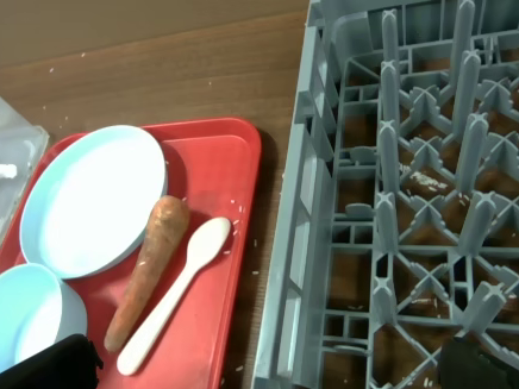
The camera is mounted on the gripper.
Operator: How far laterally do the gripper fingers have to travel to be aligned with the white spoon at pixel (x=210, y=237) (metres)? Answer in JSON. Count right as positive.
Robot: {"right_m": -0.052}
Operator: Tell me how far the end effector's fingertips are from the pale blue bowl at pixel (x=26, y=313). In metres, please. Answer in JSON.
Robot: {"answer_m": 0.372}
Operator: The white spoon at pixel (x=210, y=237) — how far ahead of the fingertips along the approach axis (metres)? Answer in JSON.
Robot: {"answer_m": 0.240}
